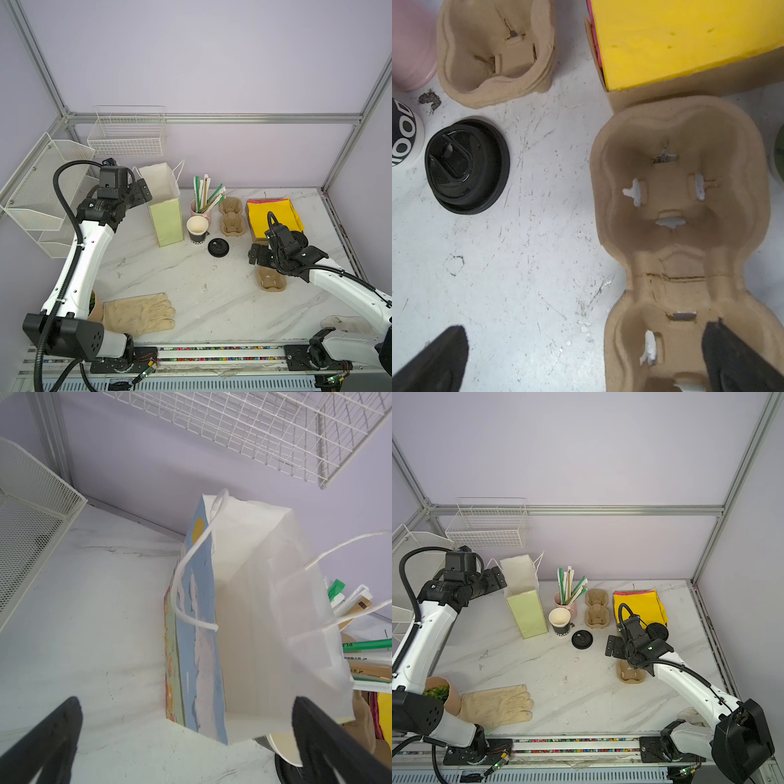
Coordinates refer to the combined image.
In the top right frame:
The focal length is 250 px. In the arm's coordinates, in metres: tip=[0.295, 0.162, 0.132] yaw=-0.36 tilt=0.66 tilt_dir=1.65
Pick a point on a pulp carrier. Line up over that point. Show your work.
Pulp carrier: pixel (678, 209)
Going straight down, the gripper lands at: (624, 276)
Gap right in the image ≈ 0.044 m
Gap up in the image ≈ 0.051 m
Image right, in the arm's axes = (cos(yaw), sin(yaw)) = (cos(-0.36), sin(-0.36)) = (0.936, -0.352)
Image up, in the arm's axes = (-sin(yaw), cos(yaw)) = (0.352, 0.936)
Move = gap right · image right + gap up · image up = 0.044 · (0.936, -0.352) + 0.051 · (0.352, 0.936) = (0.059, 0.032) m
Target = tip + move = (0.295, 0.162) + (0.059, 0.032) = (0.354, 0.194) m
Length of the move = √(0.059² + 0.032²) = 0.067 m
Lined up to begin with (within 0.02 m)? 0.067 ≥ 0.02, so no
